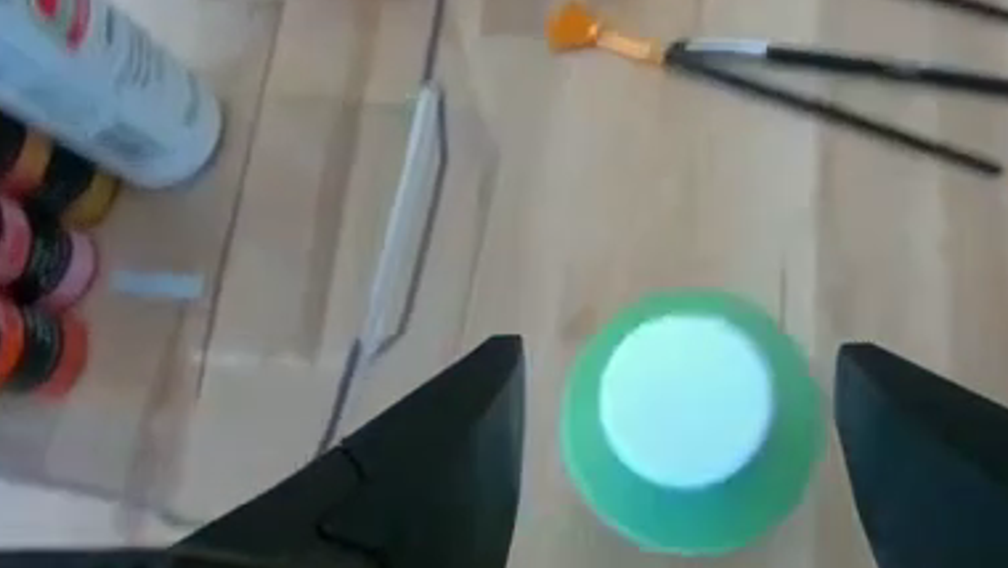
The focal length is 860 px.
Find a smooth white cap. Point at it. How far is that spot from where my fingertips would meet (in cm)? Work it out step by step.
Where the fingertips would meet: pixel (684, 376), depth ≈ 11.0 cm
Smooth white cap: pixel (688, 380), depth ≈ 13.6 cm
Ahead = object depth - fingertip depth = 13.6 - 11.0 = 2.6 cm
Right of the fingertips ≈ 0.3 cm
Down from the fingertips ≈ 0.5 cm
Total distance = sqrt(ahead^2 + right^2 + down^2) = sqrt(2.6^2 + 0.3^2 + 0.5^2) = 2.7 cm
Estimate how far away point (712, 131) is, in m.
0.326
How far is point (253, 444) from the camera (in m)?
0.308
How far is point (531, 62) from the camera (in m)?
0.345
